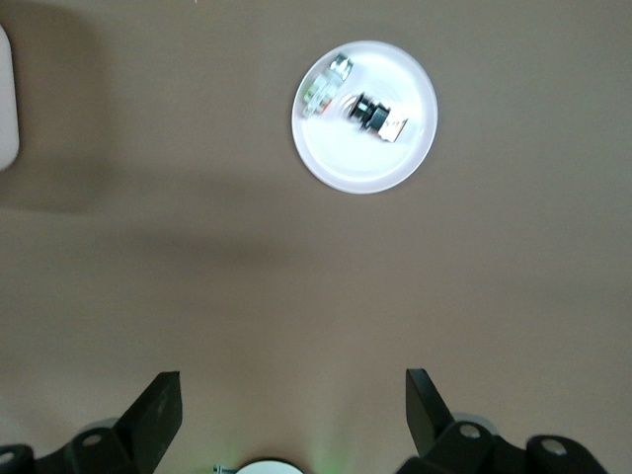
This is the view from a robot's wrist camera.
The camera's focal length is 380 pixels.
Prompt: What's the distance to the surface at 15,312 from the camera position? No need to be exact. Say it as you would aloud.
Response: five hundred sixty-one millimetres

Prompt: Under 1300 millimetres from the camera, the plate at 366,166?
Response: yes

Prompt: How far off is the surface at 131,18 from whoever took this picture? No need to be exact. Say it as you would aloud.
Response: four hundred sixty-three millimetres

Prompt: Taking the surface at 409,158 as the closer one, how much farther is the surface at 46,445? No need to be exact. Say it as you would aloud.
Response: one hundred seventeen millimetres

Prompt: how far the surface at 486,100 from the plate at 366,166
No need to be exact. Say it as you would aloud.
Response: one hundred seventy-seven millimetres

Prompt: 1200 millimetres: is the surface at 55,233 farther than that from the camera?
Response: no

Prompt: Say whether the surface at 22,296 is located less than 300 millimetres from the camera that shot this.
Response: no

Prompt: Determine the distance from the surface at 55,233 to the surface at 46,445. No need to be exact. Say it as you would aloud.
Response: three hundred seventy millimetres

